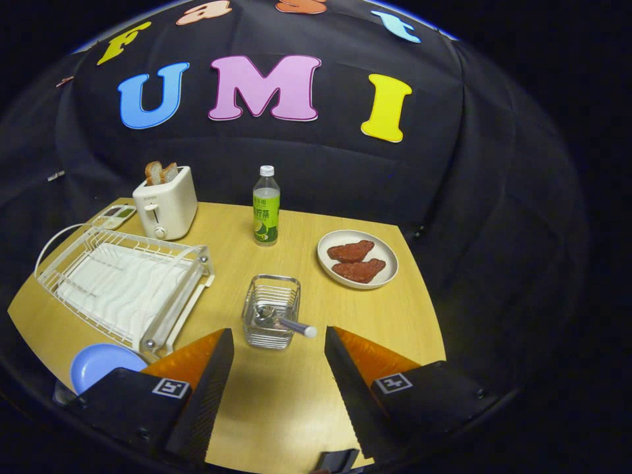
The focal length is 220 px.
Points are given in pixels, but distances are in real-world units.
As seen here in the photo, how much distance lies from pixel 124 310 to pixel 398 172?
0.939 meters

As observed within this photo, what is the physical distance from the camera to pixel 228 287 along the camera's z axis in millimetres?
401

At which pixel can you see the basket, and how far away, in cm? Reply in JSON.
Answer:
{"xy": [271, 311], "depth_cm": 34.2}

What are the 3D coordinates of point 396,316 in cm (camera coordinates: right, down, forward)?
(17.4, 18.5, 39.9)

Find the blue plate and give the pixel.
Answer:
[104, 365]

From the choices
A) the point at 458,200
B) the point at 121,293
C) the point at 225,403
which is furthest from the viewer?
the point at 458,200

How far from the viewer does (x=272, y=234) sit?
522 millimetres

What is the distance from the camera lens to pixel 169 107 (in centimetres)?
48.0

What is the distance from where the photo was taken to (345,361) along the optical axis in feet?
0.312

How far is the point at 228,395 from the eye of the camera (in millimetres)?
216

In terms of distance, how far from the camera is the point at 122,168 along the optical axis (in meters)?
0.585

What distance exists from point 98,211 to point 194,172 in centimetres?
68.9

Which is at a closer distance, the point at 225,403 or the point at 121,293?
the point at 225,403

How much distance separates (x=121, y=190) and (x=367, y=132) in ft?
3.443

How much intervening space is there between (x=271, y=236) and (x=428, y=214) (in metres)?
0.722

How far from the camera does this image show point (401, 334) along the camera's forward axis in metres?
0.363

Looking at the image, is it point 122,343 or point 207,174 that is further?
point 207,174

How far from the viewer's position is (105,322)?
23.0cm

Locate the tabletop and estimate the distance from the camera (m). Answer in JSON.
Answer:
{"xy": [274, 395], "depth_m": 0.232}

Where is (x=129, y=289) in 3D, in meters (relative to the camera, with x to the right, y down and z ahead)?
(-0.388, 0.128, 0.316)
